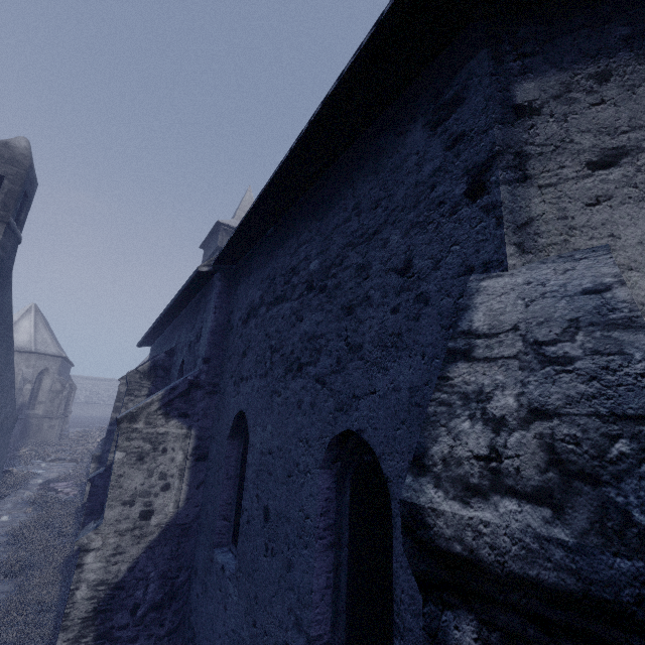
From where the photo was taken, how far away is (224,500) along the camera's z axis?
17.3 feet

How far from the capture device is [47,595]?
6414 mm

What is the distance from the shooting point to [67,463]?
69.3 feet

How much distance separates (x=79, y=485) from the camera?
49.3ft

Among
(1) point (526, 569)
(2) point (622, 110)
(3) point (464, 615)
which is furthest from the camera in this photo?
(2) point (622, 110)

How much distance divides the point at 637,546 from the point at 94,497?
11171 millimetres

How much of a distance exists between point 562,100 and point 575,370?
2.04 metres

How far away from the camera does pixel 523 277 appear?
69.8 inches

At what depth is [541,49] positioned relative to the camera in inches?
88.8

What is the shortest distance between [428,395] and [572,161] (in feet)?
5.62

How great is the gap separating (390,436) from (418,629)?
1112 mm

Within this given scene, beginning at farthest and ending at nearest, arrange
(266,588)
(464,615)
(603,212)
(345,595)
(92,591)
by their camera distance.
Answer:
(92,591)
(266,588)
(345,595)
(603,212)
(464,615)

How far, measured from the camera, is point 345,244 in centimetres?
353

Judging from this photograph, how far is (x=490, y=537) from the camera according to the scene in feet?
2.62

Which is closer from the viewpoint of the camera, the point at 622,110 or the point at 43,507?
the point at 622,110

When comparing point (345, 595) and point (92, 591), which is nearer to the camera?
point (345, 595)

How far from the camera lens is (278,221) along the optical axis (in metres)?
5.47

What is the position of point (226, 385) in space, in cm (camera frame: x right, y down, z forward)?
(-183, 120, 615)

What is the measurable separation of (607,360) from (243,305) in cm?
573

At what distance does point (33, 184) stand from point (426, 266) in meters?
15.8

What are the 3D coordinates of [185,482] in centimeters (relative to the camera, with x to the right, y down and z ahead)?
(-253, 296, 598)

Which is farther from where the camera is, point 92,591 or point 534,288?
point 92,591

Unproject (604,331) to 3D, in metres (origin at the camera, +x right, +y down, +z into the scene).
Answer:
(1.03, 0.03, 1.18)
